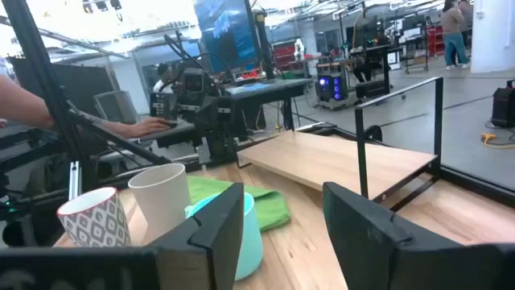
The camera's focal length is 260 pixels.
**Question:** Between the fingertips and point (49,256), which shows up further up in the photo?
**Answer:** In the photo, the fingertips appear further up.

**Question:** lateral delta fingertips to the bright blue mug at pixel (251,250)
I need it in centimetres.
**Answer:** Something like 1.9 centimetres left.

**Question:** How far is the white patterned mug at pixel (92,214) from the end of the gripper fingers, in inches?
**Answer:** The fingertips are 15.1 inches from the white patterned mug at pixel (92,214).

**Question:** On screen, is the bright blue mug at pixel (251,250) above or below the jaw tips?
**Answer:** In the image, the bright blue mug at pixel (251,250) is below the jaw tips.

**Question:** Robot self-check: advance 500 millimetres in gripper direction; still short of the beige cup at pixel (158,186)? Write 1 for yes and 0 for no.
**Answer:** 0

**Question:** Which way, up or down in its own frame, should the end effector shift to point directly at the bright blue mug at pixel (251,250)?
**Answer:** In the gripper's own frame, the vertical direction toward the bright blue mug at pixel (251,250) is down.

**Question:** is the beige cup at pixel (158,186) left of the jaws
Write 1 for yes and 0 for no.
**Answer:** 1

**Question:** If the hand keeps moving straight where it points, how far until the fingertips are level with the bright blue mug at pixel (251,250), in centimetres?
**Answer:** I'd say 14.8 centimetres.

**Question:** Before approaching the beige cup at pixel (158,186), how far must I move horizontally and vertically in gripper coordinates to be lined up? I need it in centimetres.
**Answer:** The alignment correction needed for the beige cup at pixel (158,186) in the tool frame is 17.0 centimetres left and 14.9 centimetres down.

